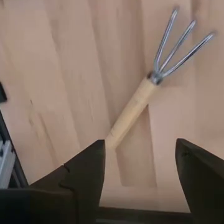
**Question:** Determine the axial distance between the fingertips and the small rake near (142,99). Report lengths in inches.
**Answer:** Still 3.6 inches.

